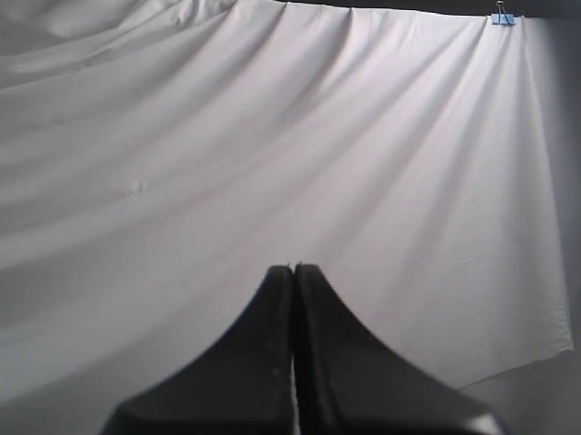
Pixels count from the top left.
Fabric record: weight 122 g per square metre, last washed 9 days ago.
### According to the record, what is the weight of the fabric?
The fabric weighs 122 g per square metre.

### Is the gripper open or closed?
It looks closed.

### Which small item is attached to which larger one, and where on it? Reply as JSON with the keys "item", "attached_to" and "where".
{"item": "blue binder clip", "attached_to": "white cloth", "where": "top right corner"}

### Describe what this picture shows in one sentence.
A dark gripper points toward a large, wrinkled white cloth that hangs in dim light with a blue clip at its top right corner.

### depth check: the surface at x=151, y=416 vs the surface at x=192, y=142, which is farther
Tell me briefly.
It would be the surface at x=192, y=142.

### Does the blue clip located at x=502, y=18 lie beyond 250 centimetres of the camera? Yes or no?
No

